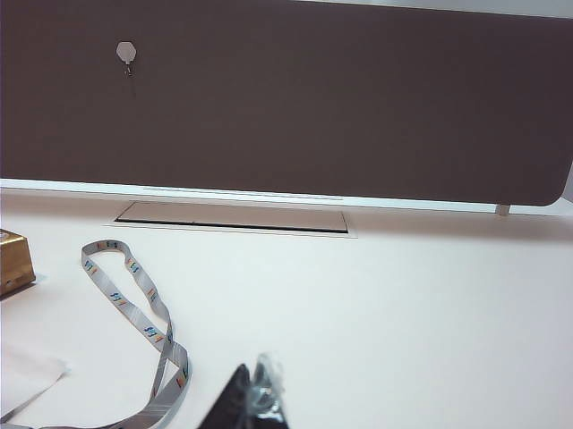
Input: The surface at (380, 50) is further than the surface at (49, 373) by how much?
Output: 31.8 cm.
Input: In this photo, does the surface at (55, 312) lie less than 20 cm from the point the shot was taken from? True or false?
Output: false
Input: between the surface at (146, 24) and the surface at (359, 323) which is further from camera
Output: The surface at (146, 24) is the farther one.
